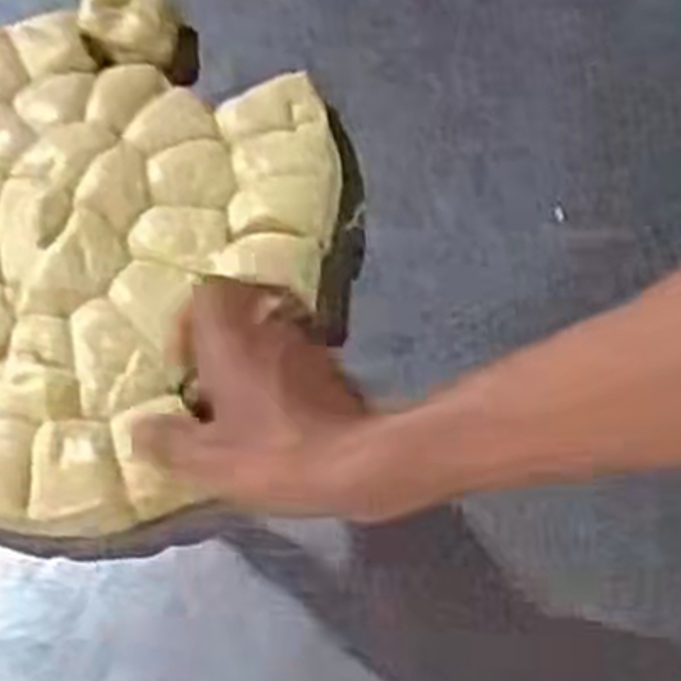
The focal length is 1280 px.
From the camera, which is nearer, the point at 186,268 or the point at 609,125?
the point at 186,268

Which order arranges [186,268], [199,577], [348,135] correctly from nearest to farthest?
[199,577]
[186,268]
[348,135]

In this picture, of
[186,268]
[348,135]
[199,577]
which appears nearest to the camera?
[199,577]

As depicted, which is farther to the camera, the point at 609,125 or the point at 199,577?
the point at 609,125

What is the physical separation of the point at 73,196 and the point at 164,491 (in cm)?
16.6

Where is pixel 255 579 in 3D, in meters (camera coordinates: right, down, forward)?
(-0.038, 0.109, 0.581)

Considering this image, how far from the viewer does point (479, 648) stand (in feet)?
1.820

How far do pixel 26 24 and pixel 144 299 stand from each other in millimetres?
208

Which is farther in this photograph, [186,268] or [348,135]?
[348,135]

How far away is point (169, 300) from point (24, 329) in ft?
0.235

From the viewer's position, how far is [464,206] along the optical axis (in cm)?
69.4

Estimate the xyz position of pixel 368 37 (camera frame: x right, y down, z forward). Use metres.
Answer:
(0.018, -0.178, 0.780)

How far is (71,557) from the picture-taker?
23.68 inches

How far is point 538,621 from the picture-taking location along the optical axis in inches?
22.03

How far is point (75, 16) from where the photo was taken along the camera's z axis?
75.8cm

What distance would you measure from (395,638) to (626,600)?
4.16 inches

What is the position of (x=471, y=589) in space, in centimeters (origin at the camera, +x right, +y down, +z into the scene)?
(5.9, 11.2, 56.7)

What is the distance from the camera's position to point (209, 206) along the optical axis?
698 millimetres

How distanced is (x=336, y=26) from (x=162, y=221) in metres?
0.193

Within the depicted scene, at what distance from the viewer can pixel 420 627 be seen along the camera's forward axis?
0.560 m

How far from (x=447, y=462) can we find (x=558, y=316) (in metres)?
0.202

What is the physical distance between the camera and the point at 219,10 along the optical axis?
0.797 metres

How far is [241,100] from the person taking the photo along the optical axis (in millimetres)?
724
